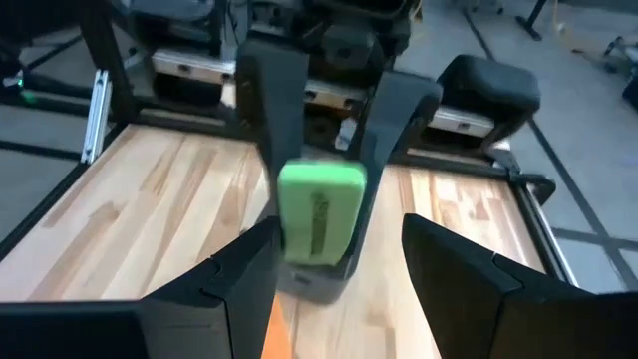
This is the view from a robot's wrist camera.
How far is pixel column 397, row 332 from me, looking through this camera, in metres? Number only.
0.389
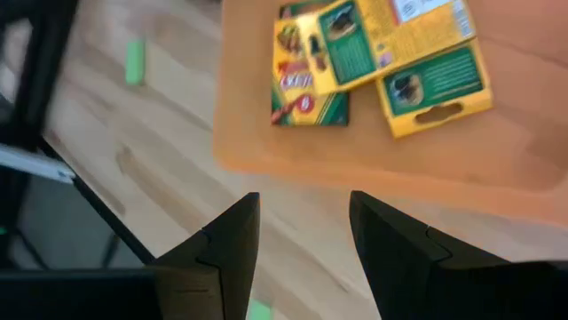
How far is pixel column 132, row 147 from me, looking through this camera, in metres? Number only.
0.381
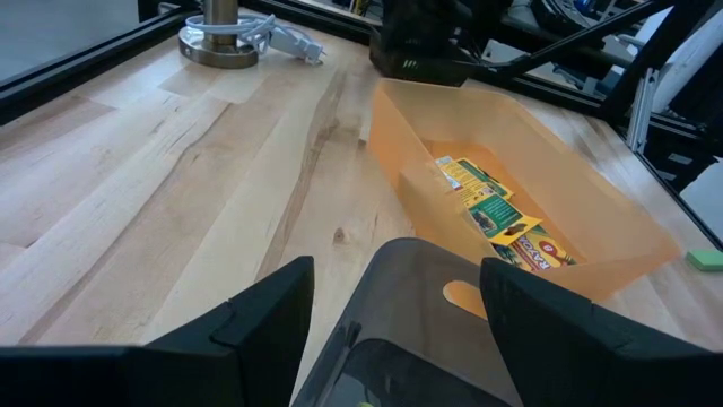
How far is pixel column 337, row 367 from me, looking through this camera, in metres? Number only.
0.209
